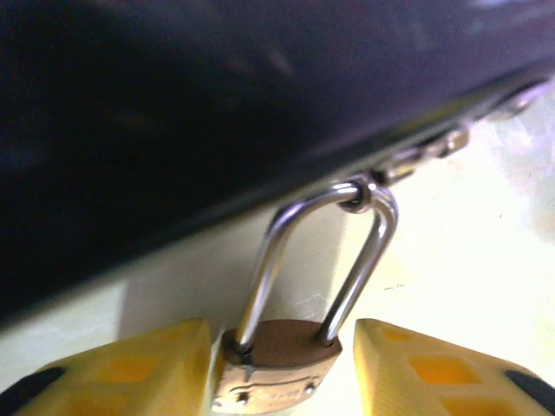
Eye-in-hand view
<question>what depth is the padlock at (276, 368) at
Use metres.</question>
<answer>0.075 m</answer>
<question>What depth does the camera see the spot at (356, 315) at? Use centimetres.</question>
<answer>11.7 cm</answer>
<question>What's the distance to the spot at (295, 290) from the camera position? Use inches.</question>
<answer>4.3 in</answer>
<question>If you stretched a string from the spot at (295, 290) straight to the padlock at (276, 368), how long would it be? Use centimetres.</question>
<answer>3.5 cm</answer>
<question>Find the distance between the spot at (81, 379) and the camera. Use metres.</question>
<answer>0.061 m</answer>
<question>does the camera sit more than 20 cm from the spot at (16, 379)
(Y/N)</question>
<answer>N</answer>
